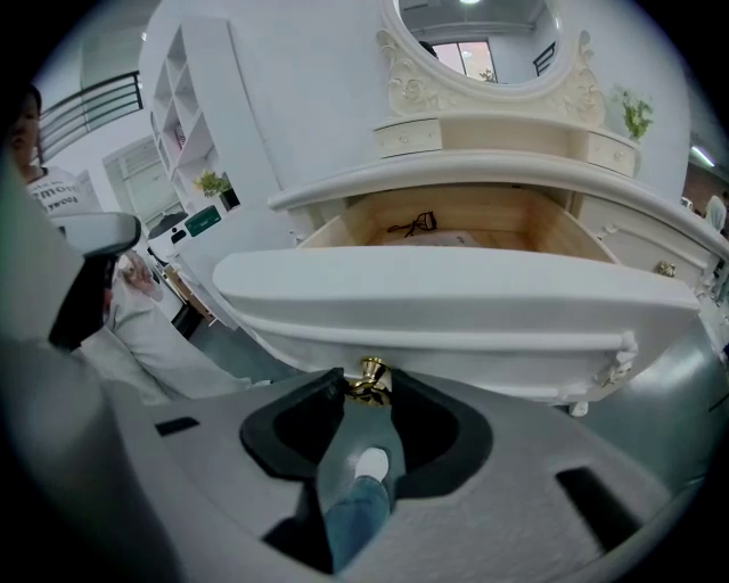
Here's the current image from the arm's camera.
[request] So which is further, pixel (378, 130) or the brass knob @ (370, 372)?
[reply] pixel (378, 130)
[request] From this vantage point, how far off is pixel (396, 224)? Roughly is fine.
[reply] approx. 329mm
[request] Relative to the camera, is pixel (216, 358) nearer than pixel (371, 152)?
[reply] no
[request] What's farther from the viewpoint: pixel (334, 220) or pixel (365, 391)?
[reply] pixel (334, 220)
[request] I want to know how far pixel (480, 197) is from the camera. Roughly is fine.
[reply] approx. 237mm
